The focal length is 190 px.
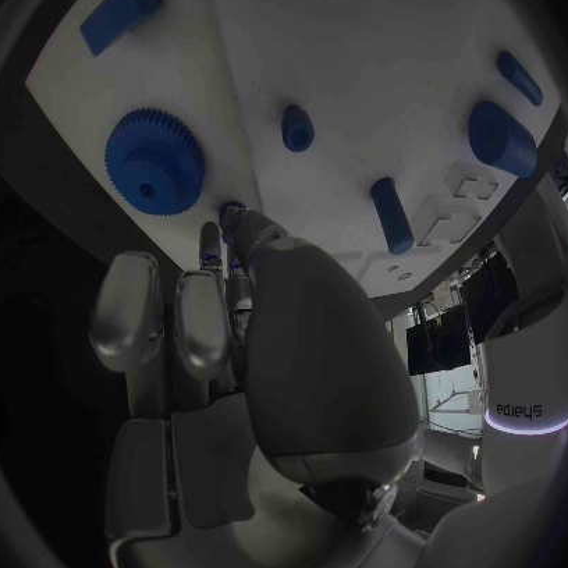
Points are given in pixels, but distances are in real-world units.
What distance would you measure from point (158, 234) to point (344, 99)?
164 mm

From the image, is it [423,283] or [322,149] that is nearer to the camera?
[322,149]

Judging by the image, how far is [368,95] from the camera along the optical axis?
0.207 feet

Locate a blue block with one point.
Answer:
[119,13]

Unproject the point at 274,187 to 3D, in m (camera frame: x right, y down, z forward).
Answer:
(-0.005, -0.046, 0.106)

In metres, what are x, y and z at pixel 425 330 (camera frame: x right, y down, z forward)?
(1.085, 0.284, 1.203)

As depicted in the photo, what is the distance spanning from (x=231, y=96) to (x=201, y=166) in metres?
0.036

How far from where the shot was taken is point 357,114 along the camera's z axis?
0.071 m

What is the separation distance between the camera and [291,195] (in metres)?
0.113

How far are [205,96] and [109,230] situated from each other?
142 millimetres

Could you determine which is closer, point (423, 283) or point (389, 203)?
point (389, 203)

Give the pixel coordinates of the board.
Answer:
(355,31)

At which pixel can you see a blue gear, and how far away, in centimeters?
[153,156], 7.0 centimeters

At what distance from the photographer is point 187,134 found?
0.076m

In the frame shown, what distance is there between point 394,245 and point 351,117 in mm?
60

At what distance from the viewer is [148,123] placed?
60 millimetres

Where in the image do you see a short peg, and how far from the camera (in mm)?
(297, 127), 63 mm

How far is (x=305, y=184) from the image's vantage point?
106 millimetres

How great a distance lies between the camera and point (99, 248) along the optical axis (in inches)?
5.50

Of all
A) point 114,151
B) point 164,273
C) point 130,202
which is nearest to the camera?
point 114,151

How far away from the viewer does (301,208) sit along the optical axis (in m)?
0.124
